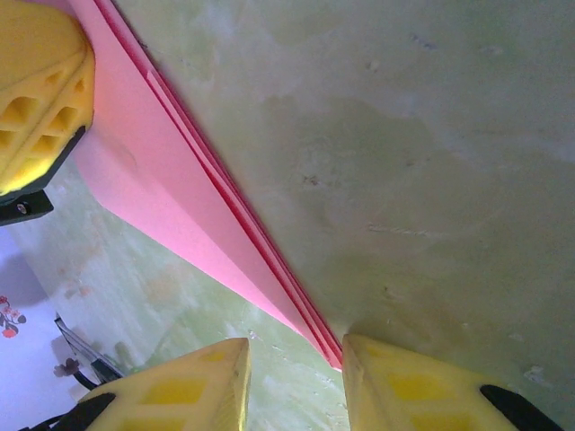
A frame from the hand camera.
<question>Is point (33, 121) nearer the camera than point (341, 192) is?</question>
<answer>nope</answer>
<question>What's nearer the camera in this picture, point (400, 239) or point (62, 279)?</question>
<answer>point (400, 239)</answer>
<question>How long would a straight line from point (137, 148) to point (400, 239) be?</question>
<answer>0.097 meters</answer>
